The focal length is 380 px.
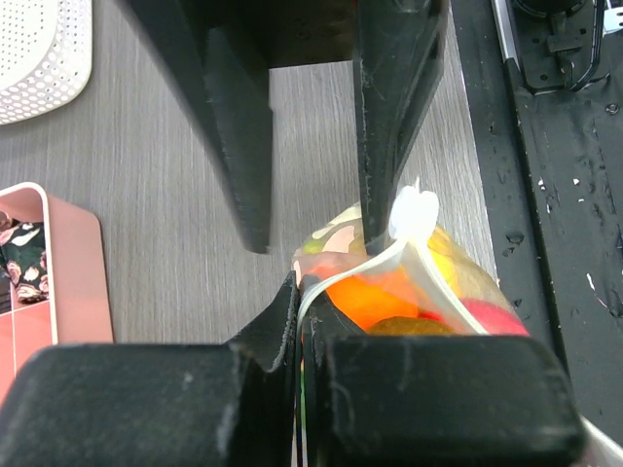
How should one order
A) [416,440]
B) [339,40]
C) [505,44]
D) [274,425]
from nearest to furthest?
[416,440]
[274,425]
[339,40]
[505,44]

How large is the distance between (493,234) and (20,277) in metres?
0.44

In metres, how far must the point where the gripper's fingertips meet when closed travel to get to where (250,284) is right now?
0.25

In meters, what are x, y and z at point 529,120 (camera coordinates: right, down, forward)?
(0.206, -0.110, 0.359)

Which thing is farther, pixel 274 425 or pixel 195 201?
pixel 195 201

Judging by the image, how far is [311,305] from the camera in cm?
11.2

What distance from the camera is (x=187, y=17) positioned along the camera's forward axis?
0.327 ft

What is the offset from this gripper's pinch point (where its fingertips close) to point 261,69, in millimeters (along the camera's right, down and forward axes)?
(-17, -83, 0)

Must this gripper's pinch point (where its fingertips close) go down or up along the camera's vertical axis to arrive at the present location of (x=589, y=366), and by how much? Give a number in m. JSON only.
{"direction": "down", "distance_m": 0.089}

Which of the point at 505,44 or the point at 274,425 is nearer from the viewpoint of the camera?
the point at 274,425

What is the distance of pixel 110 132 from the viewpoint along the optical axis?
464 mm

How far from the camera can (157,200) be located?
1.414ft

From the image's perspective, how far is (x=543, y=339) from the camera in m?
0.34

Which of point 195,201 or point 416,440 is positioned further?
point 195,201

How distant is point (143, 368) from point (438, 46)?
0.438ft

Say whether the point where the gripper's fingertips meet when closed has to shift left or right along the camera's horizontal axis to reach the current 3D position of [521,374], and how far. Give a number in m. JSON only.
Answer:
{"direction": "right", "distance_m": 0.021}

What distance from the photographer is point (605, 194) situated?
33.1cm

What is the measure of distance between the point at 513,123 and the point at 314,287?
1.104 ft

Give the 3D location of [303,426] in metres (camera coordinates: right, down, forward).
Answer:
(-0.002, 0.051, 0.100)

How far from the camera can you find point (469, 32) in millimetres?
397

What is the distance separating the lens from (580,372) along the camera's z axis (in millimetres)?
312

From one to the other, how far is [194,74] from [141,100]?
0.41 m

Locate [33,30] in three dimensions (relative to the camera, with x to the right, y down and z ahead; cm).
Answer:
(-30.1, -22.1, 40.8)

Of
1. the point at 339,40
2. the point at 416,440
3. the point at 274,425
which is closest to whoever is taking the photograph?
the point at 416,440

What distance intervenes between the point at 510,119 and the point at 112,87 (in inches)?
18.33

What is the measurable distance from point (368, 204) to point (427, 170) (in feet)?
0.91

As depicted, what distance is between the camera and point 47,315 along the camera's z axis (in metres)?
0.38
